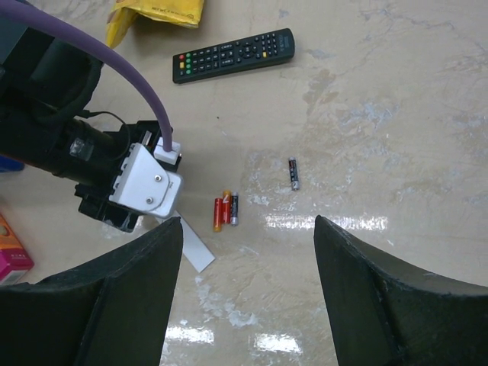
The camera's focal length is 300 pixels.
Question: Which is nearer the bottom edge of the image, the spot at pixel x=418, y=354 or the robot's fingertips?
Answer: The spot at pixel x=418, y=354.

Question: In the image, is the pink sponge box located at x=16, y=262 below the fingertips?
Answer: Yep.

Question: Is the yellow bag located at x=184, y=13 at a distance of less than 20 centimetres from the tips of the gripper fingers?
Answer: Nope.

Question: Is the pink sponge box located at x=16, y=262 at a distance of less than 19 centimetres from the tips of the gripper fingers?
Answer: Nope.

